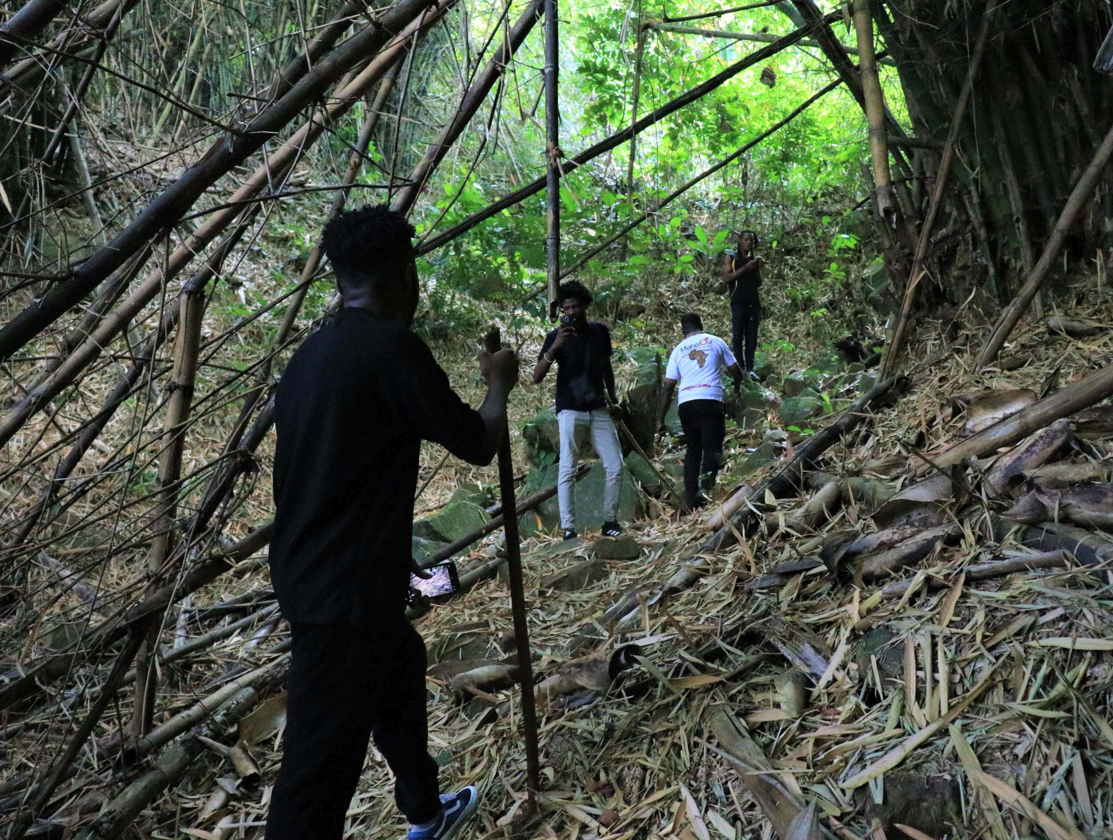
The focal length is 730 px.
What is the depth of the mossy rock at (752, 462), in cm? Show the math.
Opposite edges: (730, 475), (780, 445)
Actual size ≈ 42.2 cm
Size in pixels = √((780 − 730)² + (475 − 445)²) = 58 px
Depth = focal length × actual size ÷ size in pixels = 730 × 42.2 ÷ 58 = 531.1 cm
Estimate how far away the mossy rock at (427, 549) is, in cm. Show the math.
Opposite edges: (411, 542), (448, 542)
Actual size ≈ 26.0 cm
Size in pixels = 448 − 411 = 37 px
Depth = focal length × actual size ÷ size in pixels = 730 × 26.0 ÷ 37 = 513.0 cm
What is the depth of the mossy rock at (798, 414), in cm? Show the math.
Opposite edges: (778, 411), (822, 411)
Actual size ≈ 37.3 cm
Size in pixels = 822 − 778 = 44 px
Depth = focal length × actual size ÷ size in pixels = 730 × 37.3 ÷ 44 = 618.8 cm
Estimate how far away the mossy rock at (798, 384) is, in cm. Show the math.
Opposite edges: (782, 387), (818, 378)
Actual size ≈ 38.8 cm
Size in pixels = √((818 − 782)² + (387 − 378)²) = 37 px
Depth = focal length × actual size ÷ size in pixels = 730 × 38.8 ÷ 37 = 765.5 cm
